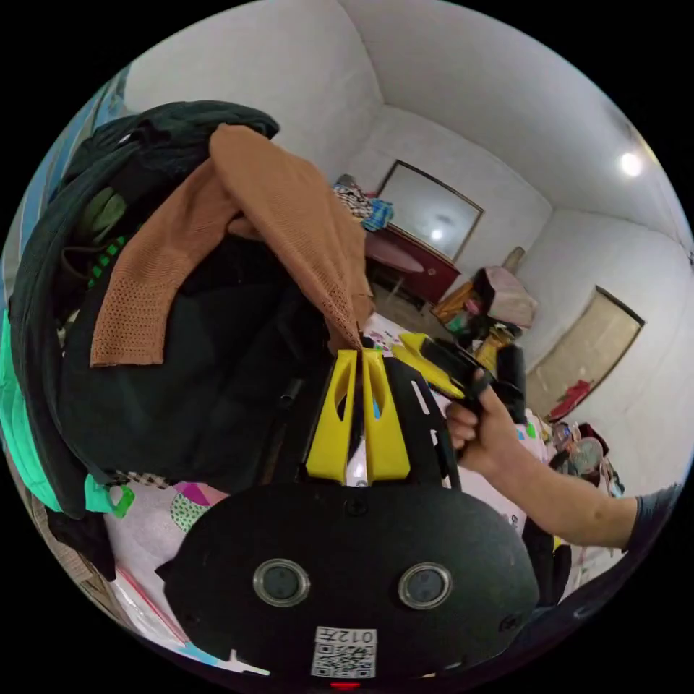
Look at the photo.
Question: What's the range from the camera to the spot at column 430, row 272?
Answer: 3006 mm.

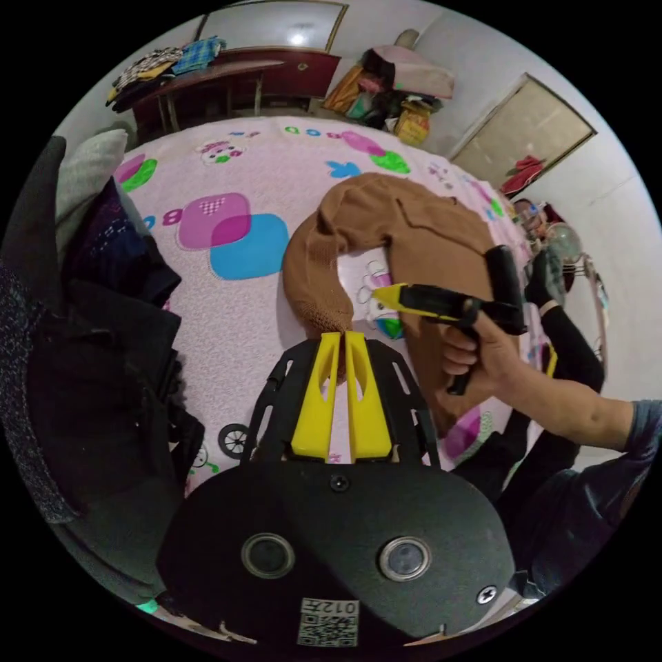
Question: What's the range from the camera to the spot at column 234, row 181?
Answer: 297 mm.

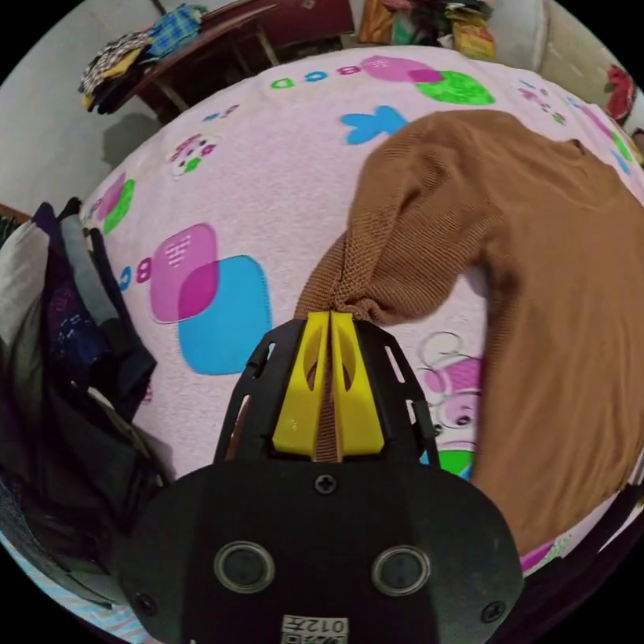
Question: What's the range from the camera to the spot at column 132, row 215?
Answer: 314 mm.

